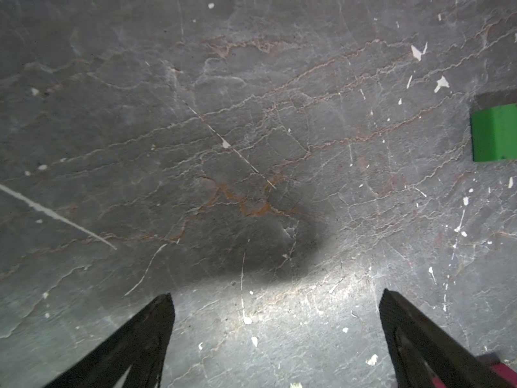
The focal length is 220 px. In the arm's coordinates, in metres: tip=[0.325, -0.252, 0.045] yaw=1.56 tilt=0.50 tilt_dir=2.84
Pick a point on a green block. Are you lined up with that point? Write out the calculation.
Green block: pixel (503, 125)
Going straight down, the gripper lands at: (269, 279)
Offset right in the image ≈ 0.136 m
Offset up in the image ≈ 0.082 m
Image right, in the arm's axes = (cos(yaw), sin(yaw)) = (cos(1.56), sin(1.56)) = (0.011, 1.000)
Image up, in the arm's axes = (-sin(yaw), cos(yaw)) = (-1.000, 0.011)
Move = offset right × image right + offset up × image up = 0.136 × (0.011, 1.000) + 0.082 × (-1.000, 0.011) = (-0.081, 0.137) m
New position = tip + move = (0.325, -0.252) + (-0.081, 0.137) = (0.244, -0.115) m
Length of the move = √((-0.081)² + 0.137²) = 0.159 m
Lined up (within 0.02 m)? 0.159 ≥ 0.02, so no
